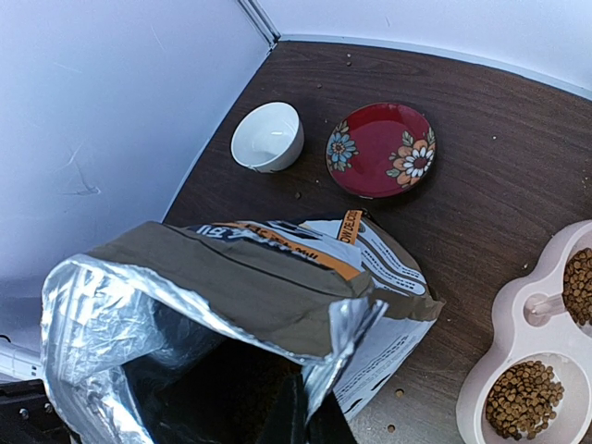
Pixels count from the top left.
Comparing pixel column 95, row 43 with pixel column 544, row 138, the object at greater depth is pixel column 95, row 43.
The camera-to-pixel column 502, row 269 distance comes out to 31.4 centimetres.
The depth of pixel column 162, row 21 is 47.2 centimetres.
